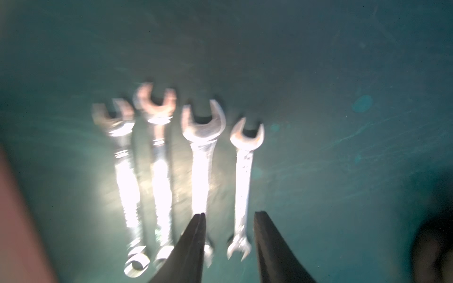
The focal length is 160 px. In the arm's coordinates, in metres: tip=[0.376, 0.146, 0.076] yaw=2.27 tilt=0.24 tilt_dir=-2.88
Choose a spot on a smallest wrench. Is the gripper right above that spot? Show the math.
Smallest wrench: pixel (243, 186)
Where the gripper would land: (223, 178)
Offset right in the image: about 0.020 m
Offset up in the image: about -0.009 m
Image right, in the arm's axes = (cos(yaw), sin(yaw)) = (cos(2.27), sin(2.27)) = (-0.644, 0.765)
Image up, in the arm's axes = (-sin(yaw), cos(yaw)) = (-0.765, -0.644)
Move = offset right * image right + offset up * image up = 0.020 * (-0.644, 0.765) + (-0.009) * (-0.765, -0.644) = (-0.006, 0.021) m
Target = tip + move = (0.376, 0.146) + (-0.006, 0.021) = (0.370, 0.167) m
Distance to move = sqrt((-0.006)^2 + 0.021^2) = 0.022 m
Lined up (within 0.02 m)? 0.022 >= 0.02, so no
